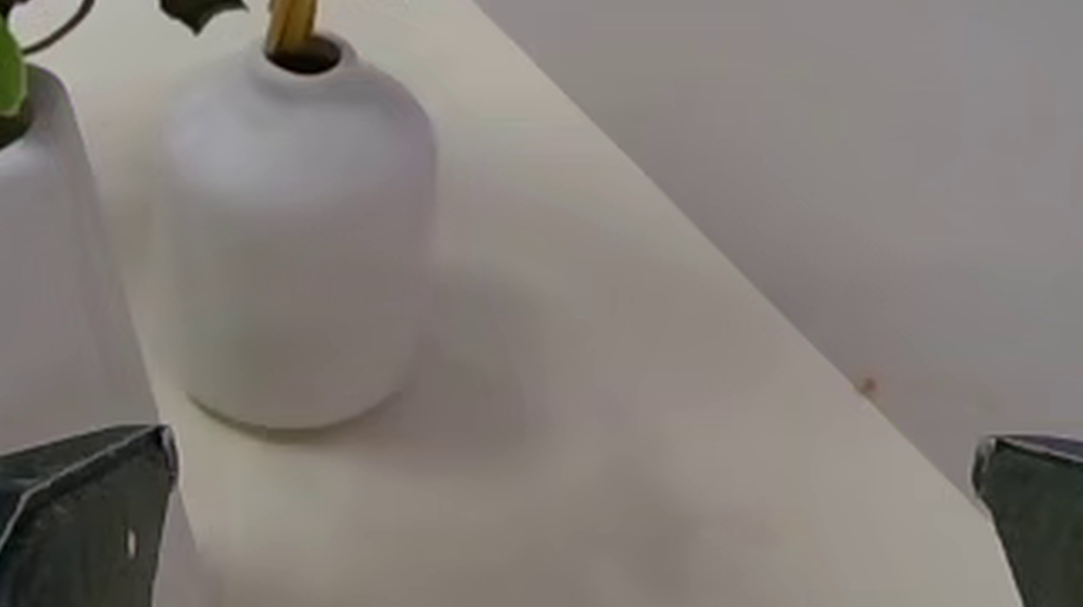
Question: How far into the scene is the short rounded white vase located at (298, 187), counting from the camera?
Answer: 30.9 centimetres

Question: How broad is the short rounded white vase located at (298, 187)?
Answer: 6.7 centimetres

